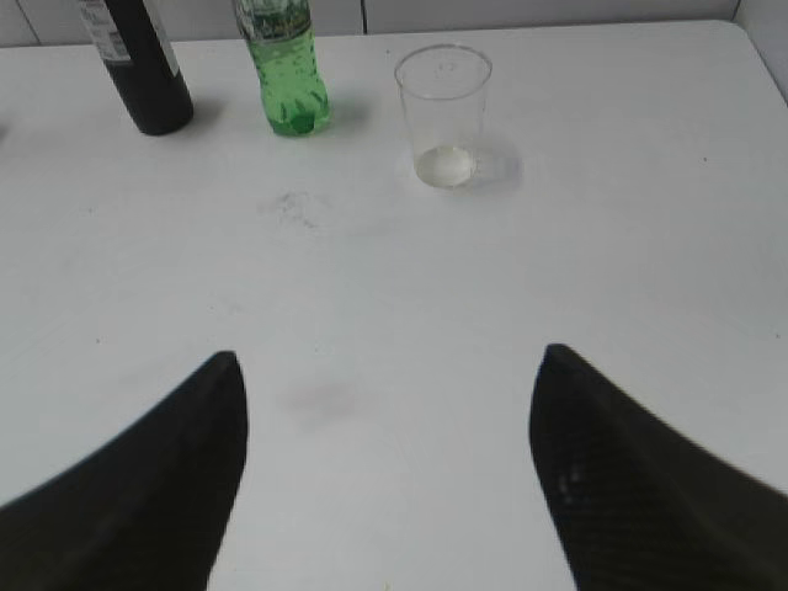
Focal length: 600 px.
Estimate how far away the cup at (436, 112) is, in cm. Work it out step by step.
Physical size ≈ 10.8 cm
Endpoints: (425, 182), (447, 45)
Size in the image = √((447 - 425)² + (182 - 45)²) = 139 px
Depth = focal length × physical size / size in the image = 600 × 10.8 / 139 = 46.6 cm
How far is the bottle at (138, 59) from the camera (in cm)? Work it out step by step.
Physical size ≈ 5.7 cm
Endpoints: (109, 71), (171, 48)
Size in the image = √((171 - 109)² + (71 - 48)²) = 66 px
Depth = focal length × physical size / size in the image = 600 × 5.7 / 66 = 51.8 cm
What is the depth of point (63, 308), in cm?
45.3
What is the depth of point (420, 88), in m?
0.487
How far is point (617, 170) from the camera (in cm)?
50.0
